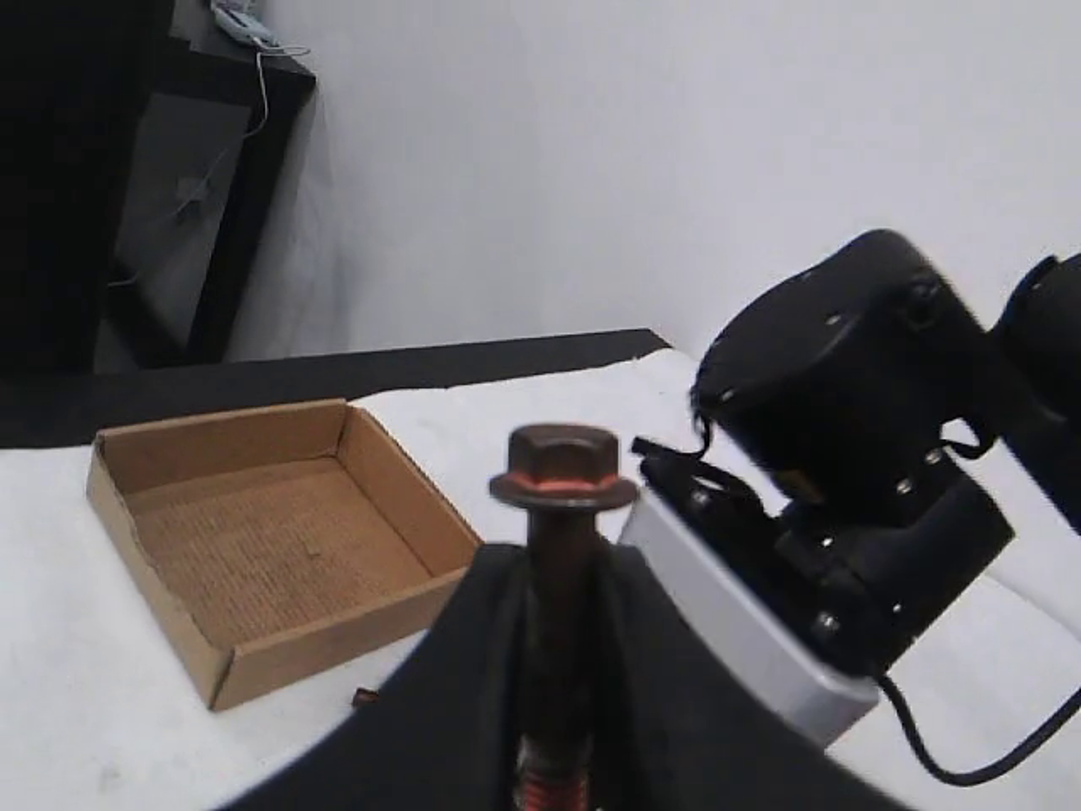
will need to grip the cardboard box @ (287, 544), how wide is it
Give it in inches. roughly 6.6 in
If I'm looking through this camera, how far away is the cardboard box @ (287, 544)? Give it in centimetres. roughly 46.5 cm
